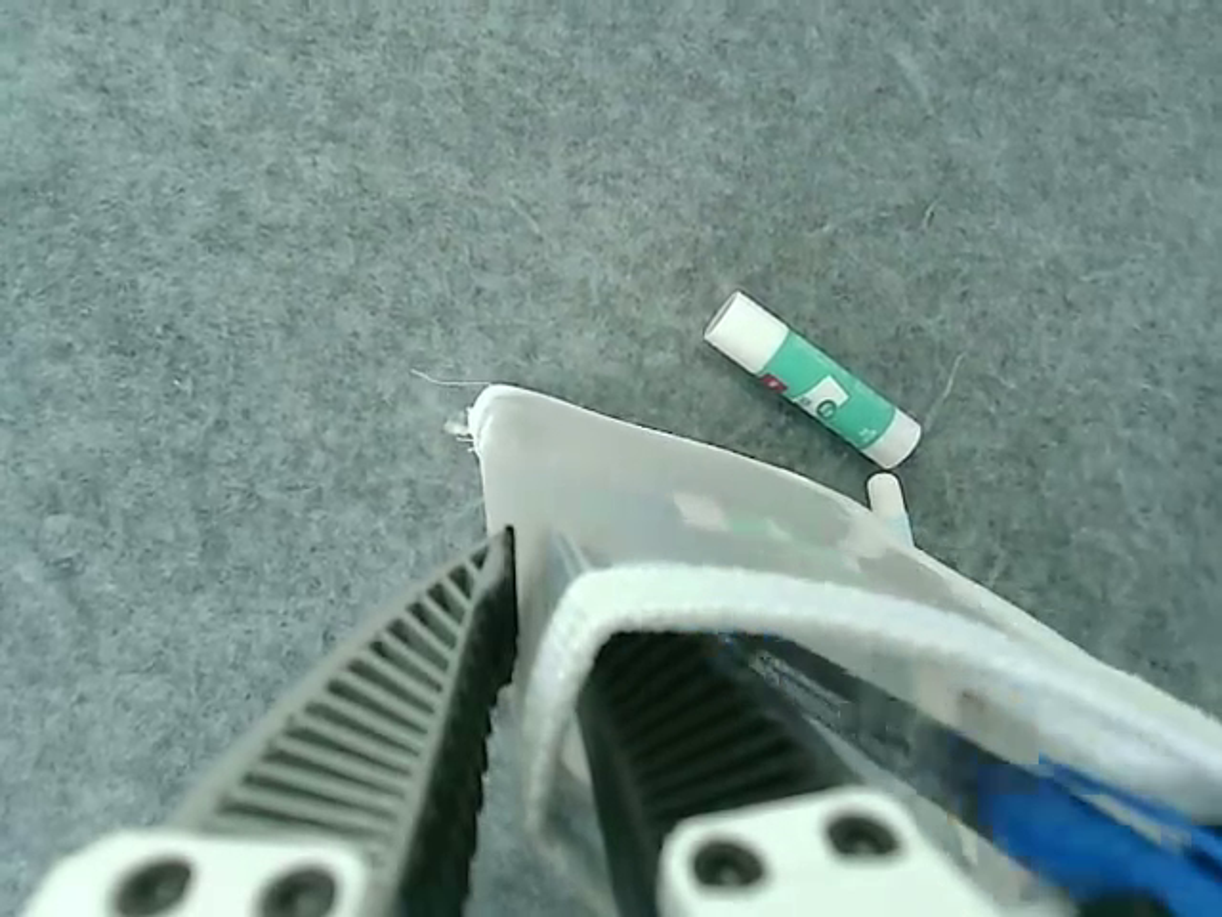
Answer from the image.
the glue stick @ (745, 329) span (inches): 3.1
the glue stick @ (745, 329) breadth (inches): 0.7
